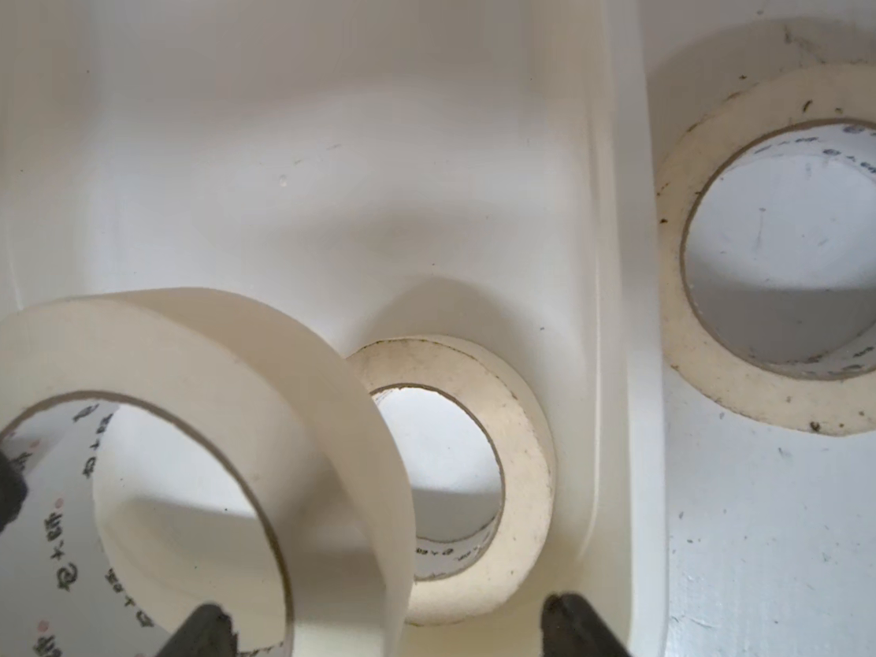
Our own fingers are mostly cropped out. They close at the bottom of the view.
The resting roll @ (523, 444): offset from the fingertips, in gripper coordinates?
Right by 5.8 centimeters, down by 4.4 centimeters, forward by 11.1 centimeters
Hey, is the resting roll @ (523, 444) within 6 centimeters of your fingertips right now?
No
